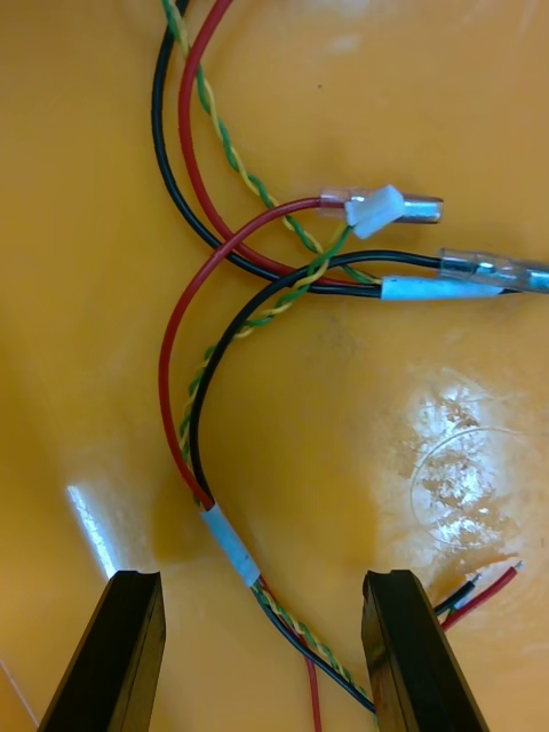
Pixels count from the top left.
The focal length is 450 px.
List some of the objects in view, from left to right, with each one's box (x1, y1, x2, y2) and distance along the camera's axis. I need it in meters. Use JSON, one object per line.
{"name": "black wire", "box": [151, 0, 368, 296], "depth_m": 0.076}
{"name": "red wire", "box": [158, 198, 320, 510], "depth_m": 0.092}
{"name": "yellow green twisted wire", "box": [162, 0, 376, 284], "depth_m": 0.070}
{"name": "red wire", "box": [178, 0, 293, 276], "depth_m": 0.070}
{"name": "yellow green twisted wire", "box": [178, 224, 352, 463], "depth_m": 0.084}
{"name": "black wire", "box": [189, 250, 440, 500], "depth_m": 0.087}
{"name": "black wire", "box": [256, 596, 375, 714], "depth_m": 0.117}
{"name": "red wire", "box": [260, 576, 323, 732], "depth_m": 0.122}
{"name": "white plastic connector", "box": [344, 185, 405, 239], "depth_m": 0.071}
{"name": "black wire", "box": [433, 581, 476, 615], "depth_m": 0.110}
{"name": "white plastic connector", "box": [439, 249, 549, 294], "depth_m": 0.084}
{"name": "red wire", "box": [441, 563, 522, 631], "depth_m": 0.111}

